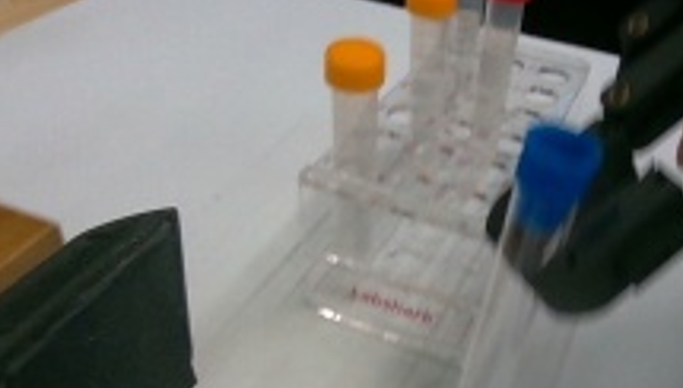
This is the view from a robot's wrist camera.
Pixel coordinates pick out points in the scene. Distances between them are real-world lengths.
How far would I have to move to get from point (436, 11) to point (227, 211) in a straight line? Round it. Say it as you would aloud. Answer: fifteen centimetres
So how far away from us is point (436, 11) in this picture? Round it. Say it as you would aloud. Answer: twenty-nine centimetres
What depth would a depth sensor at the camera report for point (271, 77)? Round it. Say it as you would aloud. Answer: forty-eight centimetres
